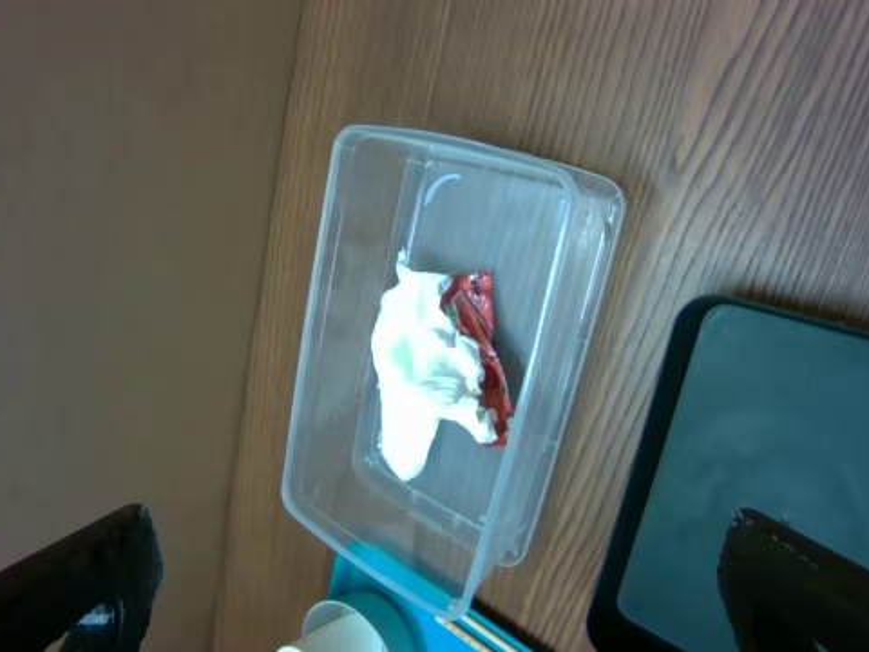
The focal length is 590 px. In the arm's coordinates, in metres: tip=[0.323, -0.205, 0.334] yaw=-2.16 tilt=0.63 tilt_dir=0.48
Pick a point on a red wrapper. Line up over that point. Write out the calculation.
Red wrapper: pixel (467, 299)
Spot straight below the gripper: (724, 316)
Offset right in the picture ≈ -0.184 m
Offset up in the picture ≈ 0.001 m
Picture right, in the arm's axes = (cos(yaw), sin(yaw)) = (cos(-2.16), sin(-2.16)) = (-0.556, -0.831)
Picture up, in the arm's axes = (-sin(yaw), cos(yaw)) = (0.831, -0.556)
Move = offset right · picture right + offset up · picture up = -0.184 · (-0.556, -0.831) + 0.001 · (0.831, -0.556) = (0.103, 0.152) m
Goal = tip + move = (0.323, -0.205) + (0.103, 0.152) = (0.426, -0.053) m
Length of the move = √(0.103² + 0.152²) = 0.184 m
Lined up before the move (within 0.02 m)? 0.184 ≥ 0.02, so no
